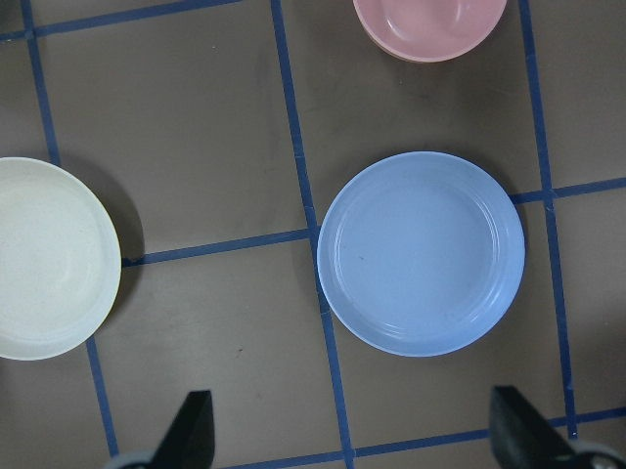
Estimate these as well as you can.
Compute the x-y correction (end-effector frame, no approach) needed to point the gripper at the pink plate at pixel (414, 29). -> 8.2 centimetres right; 22.2 centimetres up
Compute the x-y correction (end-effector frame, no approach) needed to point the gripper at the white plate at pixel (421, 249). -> 9.4 centimetres right; 0.9 centimetres up
